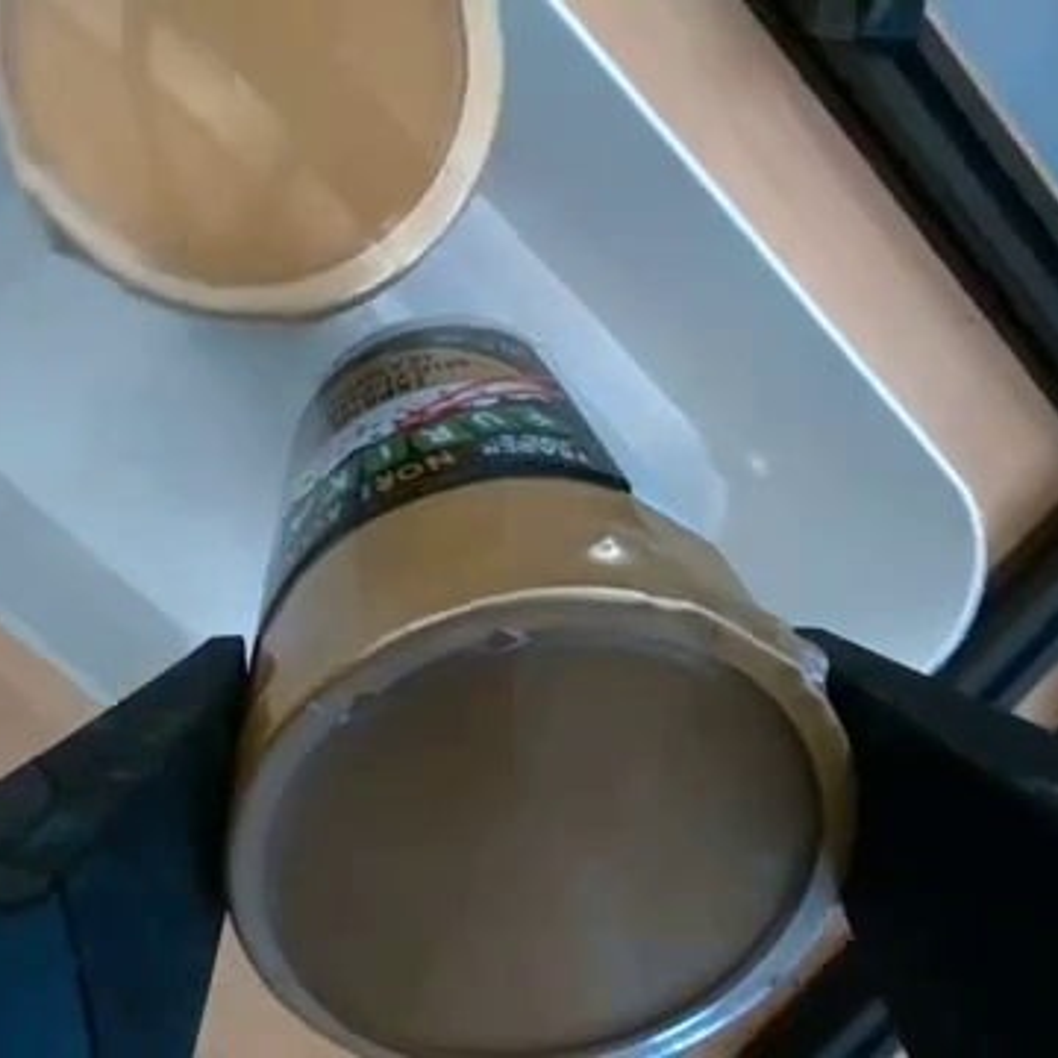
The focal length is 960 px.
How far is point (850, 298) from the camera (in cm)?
24.0
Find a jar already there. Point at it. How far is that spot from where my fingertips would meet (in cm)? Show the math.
Where the fingertips would meet: at (516, 692), depth ≈ 10.9 cm
Jar already there: at (245, 148), depth ≈ 11.0 cm
Forward = object depth - fingertip depth = 11.0 - 10.9 = 0.1 cm
Right of the fingertips ≈ -3.1 cm
Down from the fingertips ≈ -6.3 cm
Straight-line distance = √(forward² + right² + down²) = √(0.1² + (-3.1)² + (-6.3)²) = 7.0 cm
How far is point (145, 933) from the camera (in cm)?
7.2
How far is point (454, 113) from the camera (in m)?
0.111
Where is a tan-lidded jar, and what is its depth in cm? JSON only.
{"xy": [509, 706], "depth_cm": 8.4}
